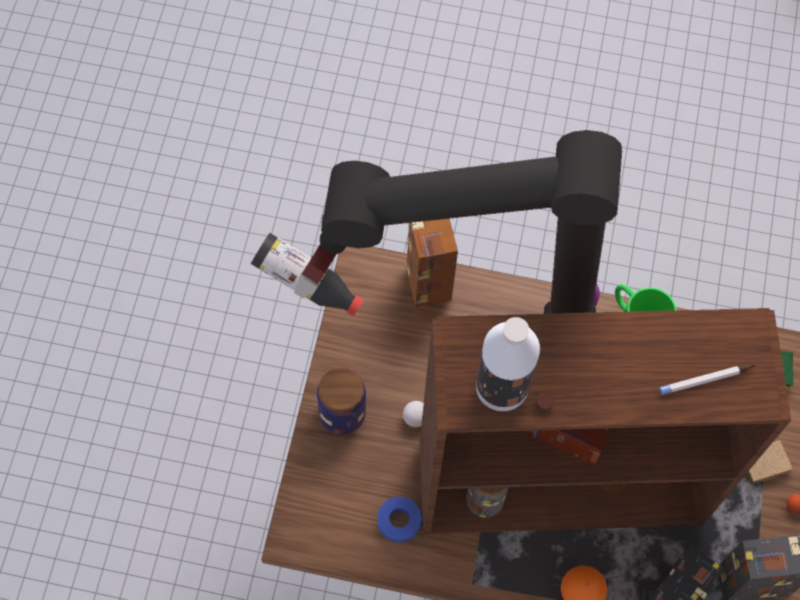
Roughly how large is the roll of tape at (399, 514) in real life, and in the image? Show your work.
Physical size ≈ 7.1 cm
Opposite edges: (399, 497), (399, 542)
Apparent size = 542 − 497 = 45 px
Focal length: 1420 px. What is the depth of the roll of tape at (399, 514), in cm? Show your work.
Distance = focal length × physical size ÷ apparent size = 1420 × 7.1 ÷ 45 = 224.0 cm
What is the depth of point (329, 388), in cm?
223.3
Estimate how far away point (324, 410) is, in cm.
224.2
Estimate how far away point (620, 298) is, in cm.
239.2
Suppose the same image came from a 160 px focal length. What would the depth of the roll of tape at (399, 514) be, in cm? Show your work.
Distance = focal length × physical size ÷ apparent size = 160 × 7.1 ÷ 45 = 25.2 cm
